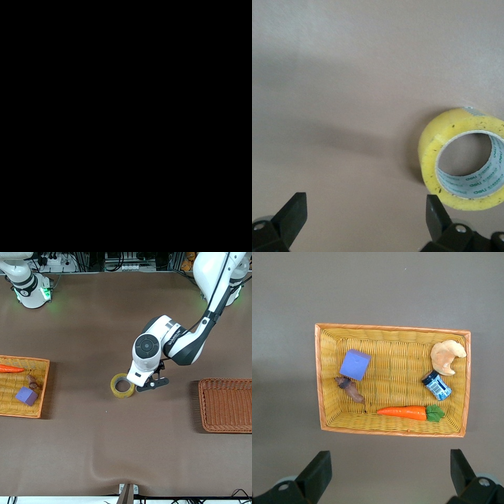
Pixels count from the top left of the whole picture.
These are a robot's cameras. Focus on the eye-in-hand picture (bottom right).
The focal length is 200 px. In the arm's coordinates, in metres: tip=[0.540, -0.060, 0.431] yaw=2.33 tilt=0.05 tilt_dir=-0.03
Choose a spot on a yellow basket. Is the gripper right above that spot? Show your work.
Yellow basket: at (391, 329)
Going straight down, the gripper lands at: (404, 377)
Error right in the picture ≈ -0.028 m
Error up in the picture ≈ 0.132 m
Picture right, in the arm's axes = (cos(yaw), sin(yaw)) = (cos(2.33), sin(2.33)) = (-0.688, 0.725)
Picture up, in the arm's axes = (-sin(yaw), cos(yaw)) = (-0.725, -0.688)
Move = error right × picture right + error up × picture up = -0.028 × (-0.688, 0.725) + 0.132 × (-0.725, -0.688) = (-0.076, -0.111) m
Goal = tip + move = (0.540, -0.060) + (-0.076, -0.111) = (0.464, -0.171) m
Length of the move = √((-0.076)² + (-0.111)²) = 0.135 m
Lined up (within 0.02 m)? 0.135 ≥ 0.02, so no
